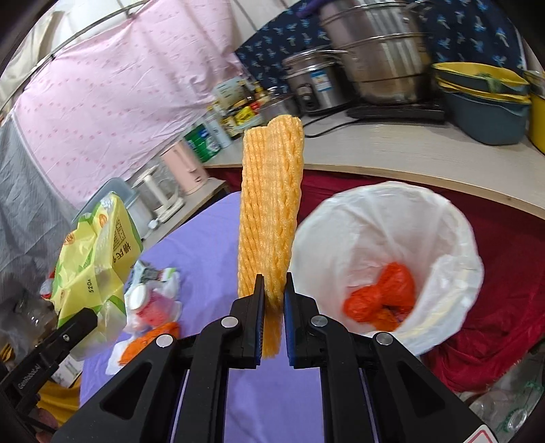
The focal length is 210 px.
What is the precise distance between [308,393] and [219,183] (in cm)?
79.4

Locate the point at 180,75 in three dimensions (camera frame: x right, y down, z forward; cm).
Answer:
(-52.3, -85.6, 85.5)

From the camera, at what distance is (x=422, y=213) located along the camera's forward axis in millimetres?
267

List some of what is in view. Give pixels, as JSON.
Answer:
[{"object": "white-lined trash bin", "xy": [453, 245]}, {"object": "long orange foam fruit net", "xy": [269, 211]}]

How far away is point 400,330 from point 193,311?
317mm

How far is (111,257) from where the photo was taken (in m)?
0.136

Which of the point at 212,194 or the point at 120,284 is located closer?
the point at 120,284

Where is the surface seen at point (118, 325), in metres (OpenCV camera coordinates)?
(-0.128, 0.080, 0.125)

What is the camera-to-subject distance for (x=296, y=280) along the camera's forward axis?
0.858 feet

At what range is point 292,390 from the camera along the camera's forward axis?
0.180 metres

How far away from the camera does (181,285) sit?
0.401 metres

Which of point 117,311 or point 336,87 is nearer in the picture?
point 117,311

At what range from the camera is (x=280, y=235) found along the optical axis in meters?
0.098

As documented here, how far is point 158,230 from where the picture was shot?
795 mm

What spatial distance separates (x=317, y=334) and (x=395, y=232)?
0.336 meters

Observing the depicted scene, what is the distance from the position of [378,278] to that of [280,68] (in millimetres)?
1124

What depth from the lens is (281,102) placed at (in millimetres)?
731

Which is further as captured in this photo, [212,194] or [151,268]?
[212,194]
